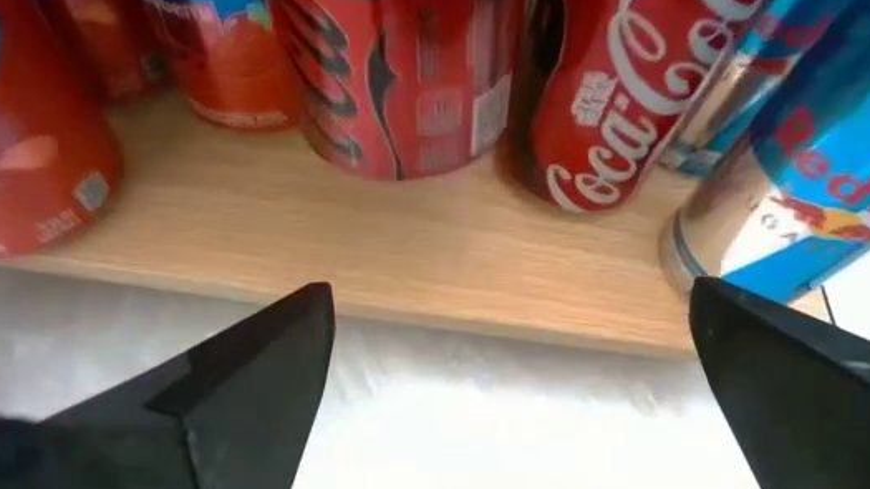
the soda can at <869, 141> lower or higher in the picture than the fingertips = higher
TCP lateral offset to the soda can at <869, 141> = right 9 cm
